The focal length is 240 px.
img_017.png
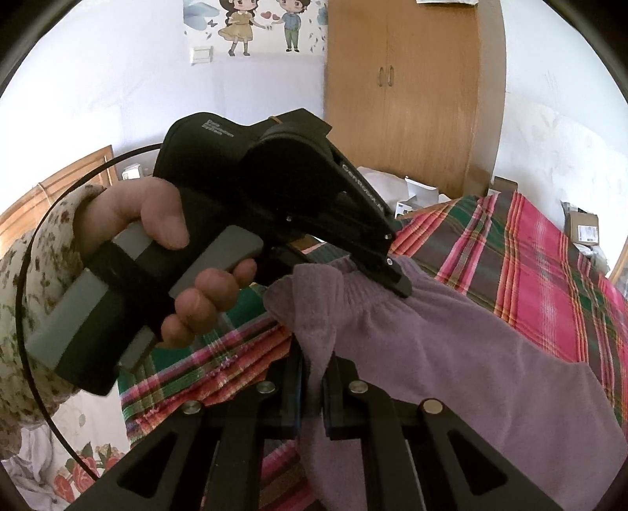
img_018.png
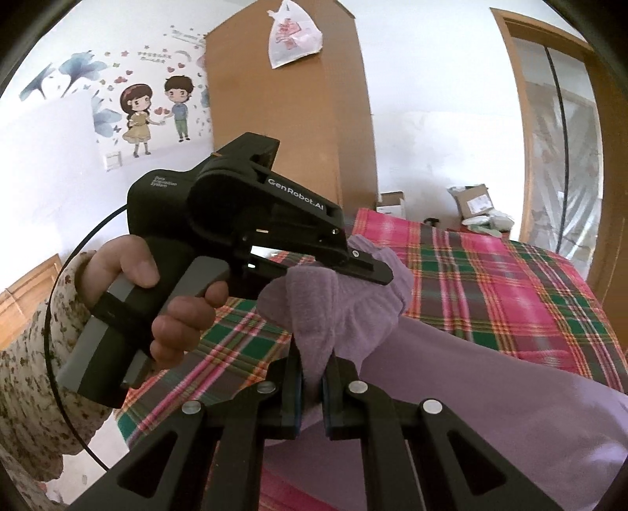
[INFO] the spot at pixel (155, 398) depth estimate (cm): 22
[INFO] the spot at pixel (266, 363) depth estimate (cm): 27
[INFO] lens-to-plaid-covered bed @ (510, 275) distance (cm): 35
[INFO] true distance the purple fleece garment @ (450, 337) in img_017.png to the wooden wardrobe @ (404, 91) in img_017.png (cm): 99
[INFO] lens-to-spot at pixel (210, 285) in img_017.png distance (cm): 9
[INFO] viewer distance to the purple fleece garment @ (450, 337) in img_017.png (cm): 15
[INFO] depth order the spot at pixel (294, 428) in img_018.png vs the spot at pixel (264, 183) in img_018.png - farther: spot at pixel (264, 183) in img_018.png
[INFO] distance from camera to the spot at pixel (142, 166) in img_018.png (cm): 93
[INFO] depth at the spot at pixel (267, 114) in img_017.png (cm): 95
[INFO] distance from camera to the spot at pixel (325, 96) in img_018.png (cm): 81
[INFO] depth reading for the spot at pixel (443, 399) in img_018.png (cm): 18
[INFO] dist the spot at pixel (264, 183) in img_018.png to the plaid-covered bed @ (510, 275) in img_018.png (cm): 48
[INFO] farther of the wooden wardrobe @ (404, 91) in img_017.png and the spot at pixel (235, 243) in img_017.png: wooden wardrobe @ (404, 91) in img_017.png
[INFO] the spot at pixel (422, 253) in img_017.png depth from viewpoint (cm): 26
